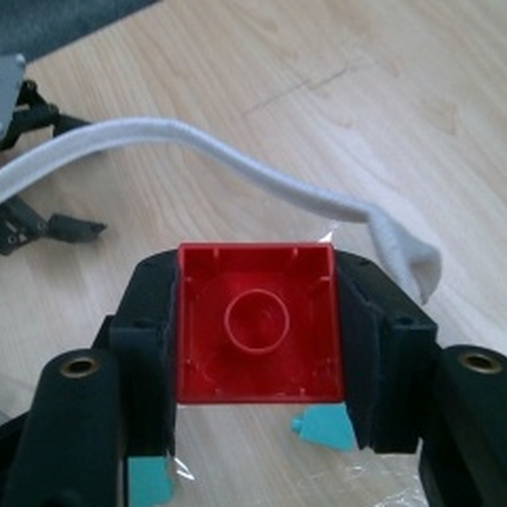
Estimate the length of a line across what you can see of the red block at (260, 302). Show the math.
Physical span ≈ 3.2 cm
Edge pixels: (260, 246), (260, 402)
Span in pixels = 402 - 246 = 156 px
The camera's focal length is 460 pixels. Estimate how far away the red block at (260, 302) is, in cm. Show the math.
Distance from the camera = focal length · physical span / span in pixels = 460 · 3.2 / 156 = 9.4 cm
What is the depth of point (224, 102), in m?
0.376
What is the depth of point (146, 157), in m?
0.368
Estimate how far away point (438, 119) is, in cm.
34.7
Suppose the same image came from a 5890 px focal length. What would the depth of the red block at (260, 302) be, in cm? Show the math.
Distance from the camera = focal length · physical span / span in pixels = 5890 · 3.2 / 156 = 120.8 cm
